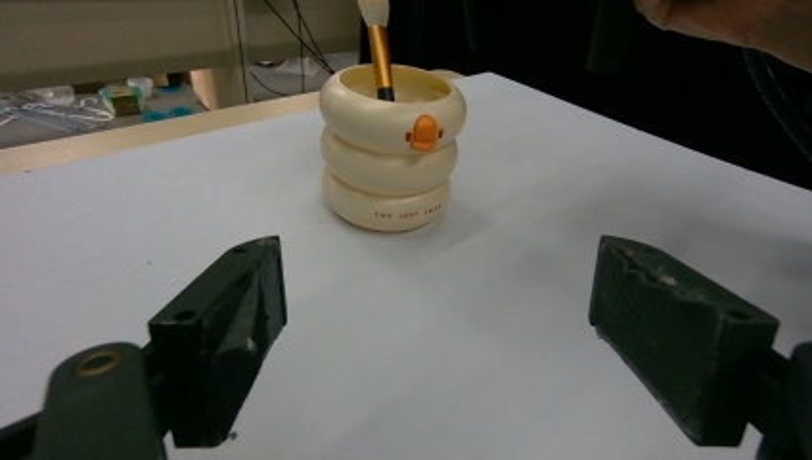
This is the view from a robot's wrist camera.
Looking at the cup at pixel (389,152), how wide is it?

9.5 cm.

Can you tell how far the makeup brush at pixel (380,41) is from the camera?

30.5 cm.

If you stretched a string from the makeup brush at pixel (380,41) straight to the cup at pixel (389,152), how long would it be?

9.7 cm.

